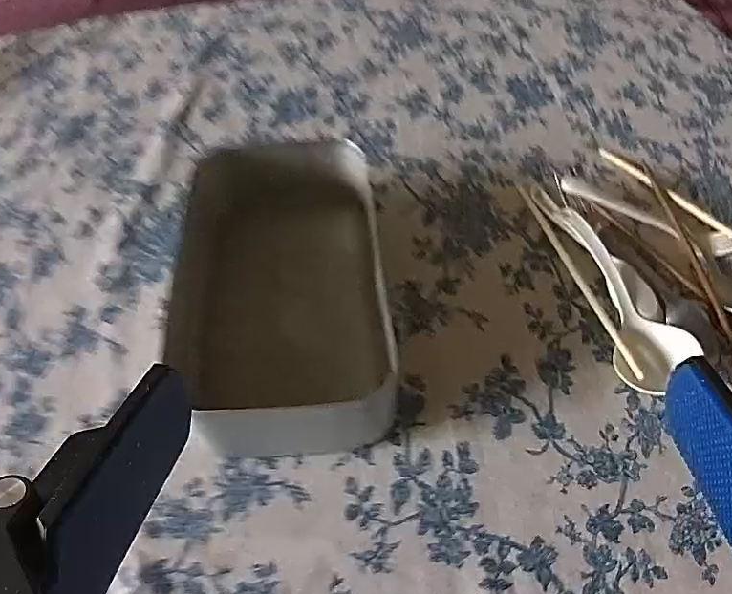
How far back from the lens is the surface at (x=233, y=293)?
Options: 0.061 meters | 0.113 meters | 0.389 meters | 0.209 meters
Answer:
0.389 meters
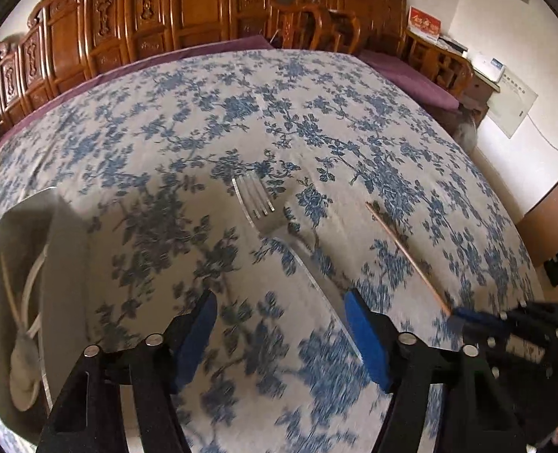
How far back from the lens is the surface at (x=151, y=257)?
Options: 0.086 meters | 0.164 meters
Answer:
0.164 meters
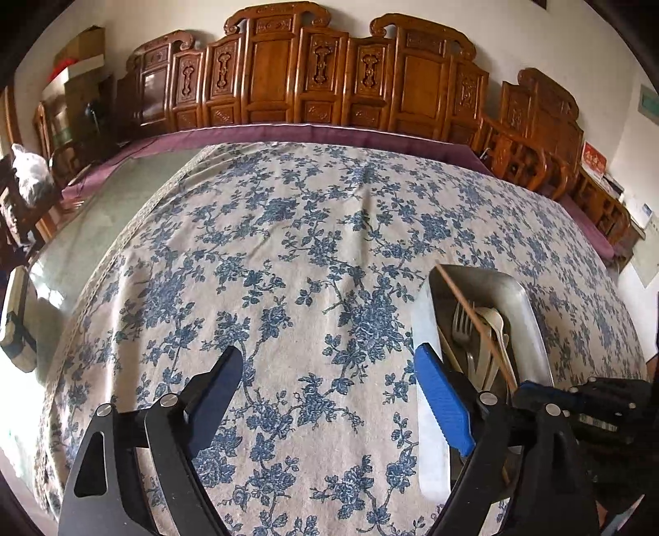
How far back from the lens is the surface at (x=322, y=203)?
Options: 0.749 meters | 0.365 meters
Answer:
0.365 meters
